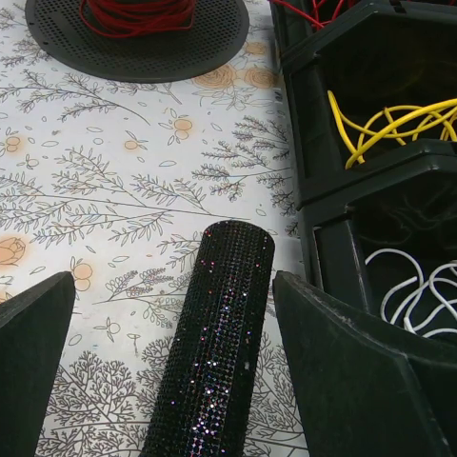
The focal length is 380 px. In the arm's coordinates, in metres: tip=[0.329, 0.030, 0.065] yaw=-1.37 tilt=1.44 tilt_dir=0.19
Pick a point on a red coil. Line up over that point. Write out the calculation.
Red coil: pixel (122, 19)
Spot straight below the gripper: (165, 325)
Offset right in the picture ≈ -0.042 m
Offset up in the picture ≈ 0.248 m
Picture right, in the arm's axes = (cos(yaw), sin(yaw)) = (cos(-1.37), sin(-1.37)) = (0.199, -0.980)
Picture up, in the arm's axes = (-sin(yaw), cos(yaw)) = (0.980, 0.199)
Move = offset right × picture right + offset up × picture up = -0.042 × (0.199, -0.980) + 0.248 × (0.980, 0.199) = (0.235, 0.091) m
Target = tip + move = (0.329, 0.030) + (0.235, 0.091) = (0.564, 0.121) m
Length of the move = √(0.235² + 0.091²) = 0.252 m
Already lined up (within 0.02 m)? 0.252 ≥ 0.02, so no
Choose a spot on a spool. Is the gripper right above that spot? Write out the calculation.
Spool: pixel (170, 56)
Spot straight below the gripper: (165, 325)
Offset right in the picture ≈ -0.001 m
Offset up in the picture ≈ 0.221 m
Picture right, in the arm's axes = (cos(yaw), sin(yaw)) = (cos(-1.37), sin(-1.37)) = (0.199, -0.980)
Picture up, in the arm's axes = (-sin(yaw), cos(yaw)) = (0.980, 0.199)
Move = offset right × picture right + offset up × picture up = -0.001 × (0.199, -0.980) + 0.221 × (0.980, 0.199) = (0.216, 0.045) m
Target = tip + move = (0.329, 0.030) + (0.216, 0.045) = (0.545, 0.075) m
Length of the move = √(0.216² + 0.045²) = 0.221 m
Lined up (within 0.02 m)? 0.221 ≥ 0.02, so no
